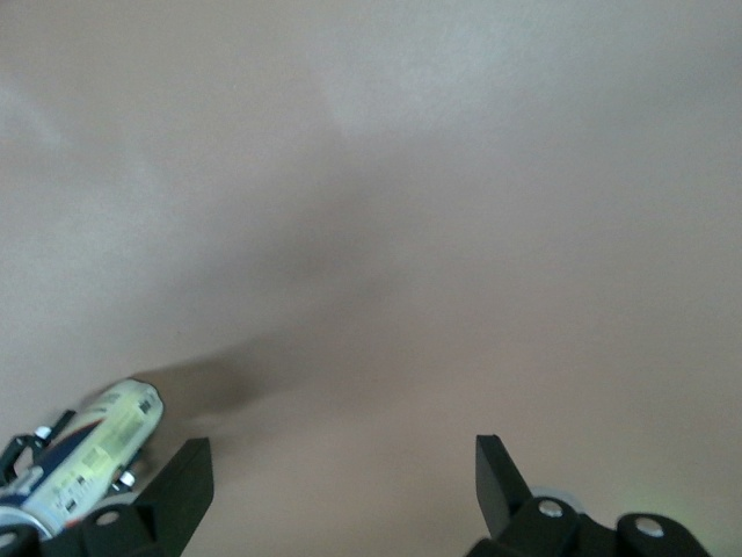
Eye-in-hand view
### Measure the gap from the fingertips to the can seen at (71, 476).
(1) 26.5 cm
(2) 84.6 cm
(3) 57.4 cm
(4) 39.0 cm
4

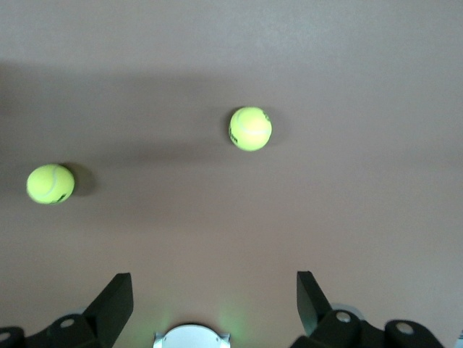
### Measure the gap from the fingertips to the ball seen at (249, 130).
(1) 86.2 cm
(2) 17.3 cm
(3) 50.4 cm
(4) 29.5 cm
4

